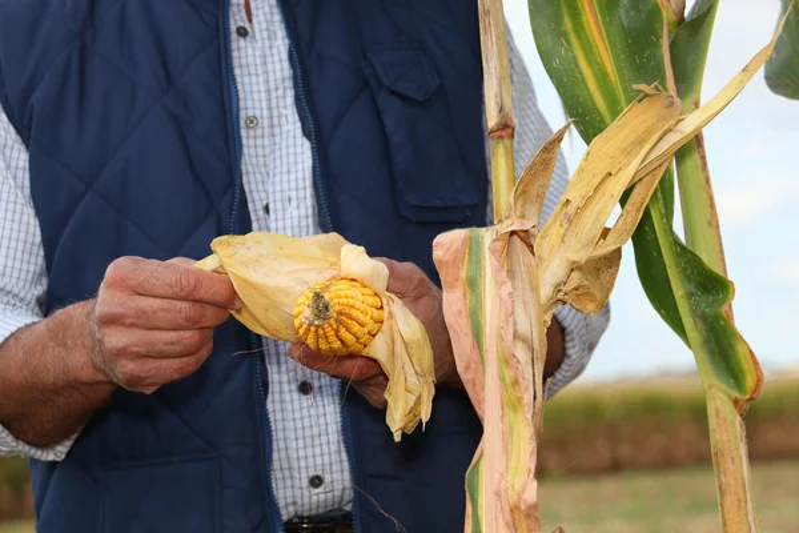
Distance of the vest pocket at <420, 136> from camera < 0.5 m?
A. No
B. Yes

A

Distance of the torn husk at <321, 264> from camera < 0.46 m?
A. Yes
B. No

B

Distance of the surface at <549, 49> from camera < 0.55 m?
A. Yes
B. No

B

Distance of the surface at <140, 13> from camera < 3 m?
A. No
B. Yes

B

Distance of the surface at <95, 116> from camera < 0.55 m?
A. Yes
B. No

B

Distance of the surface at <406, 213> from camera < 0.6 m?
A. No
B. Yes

A

